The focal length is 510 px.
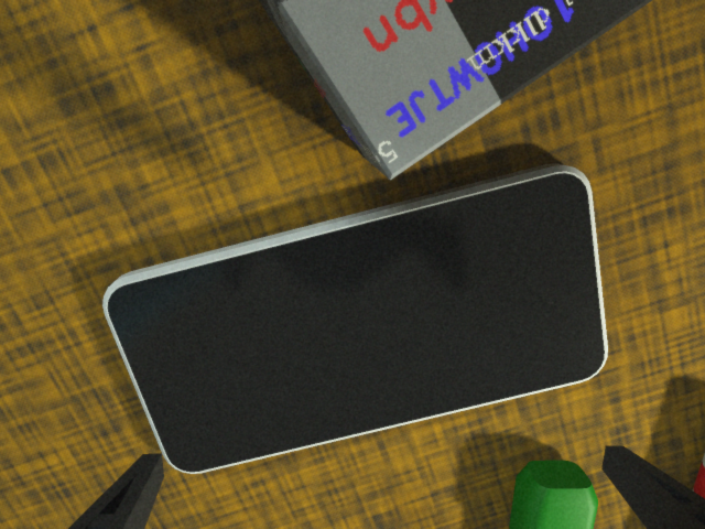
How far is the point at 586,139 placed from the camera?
0.148m

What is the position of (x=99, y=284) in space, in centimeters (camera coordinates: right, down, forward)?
(-7.6, 0.6, 14.9)

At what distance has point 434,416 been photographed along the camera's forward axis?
0.161 metres

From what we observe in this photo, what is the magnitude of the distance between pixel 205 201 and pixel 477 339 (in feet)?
0.295

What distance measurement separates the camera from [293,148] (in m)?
0.142

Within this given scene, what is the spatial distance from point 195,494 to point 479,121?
151 millimetres

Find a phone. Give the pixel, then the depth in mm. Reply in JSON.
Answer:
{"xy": [366, 320], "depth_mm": 150}

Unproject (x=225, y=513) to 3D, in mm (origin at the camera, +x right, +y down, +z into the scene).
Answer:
(-45, 87, 175)

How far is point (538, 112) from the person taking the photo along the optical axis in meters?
0.145

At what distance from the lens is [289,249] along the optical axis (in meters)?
0.142

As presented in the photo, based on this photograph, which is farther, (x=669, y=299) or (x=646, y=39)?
(x=669, y=299)

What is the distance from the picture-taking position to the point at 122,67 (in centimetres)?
13.2

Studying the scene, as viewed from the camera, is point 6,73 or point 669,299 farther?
point 669,299

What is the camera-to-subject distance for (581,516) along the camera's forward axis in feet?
0.540

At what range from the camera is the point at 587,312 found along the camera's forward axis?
0.507 feet

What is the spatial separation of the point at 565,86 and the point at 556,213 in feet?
0.114

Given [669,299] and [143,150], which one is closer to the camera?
[143,150]

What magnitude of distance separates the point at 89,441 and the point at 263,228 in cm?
9.3

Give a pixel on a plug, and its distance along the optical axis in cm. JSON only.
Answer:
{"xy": [553, 497], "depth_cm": 16.3}
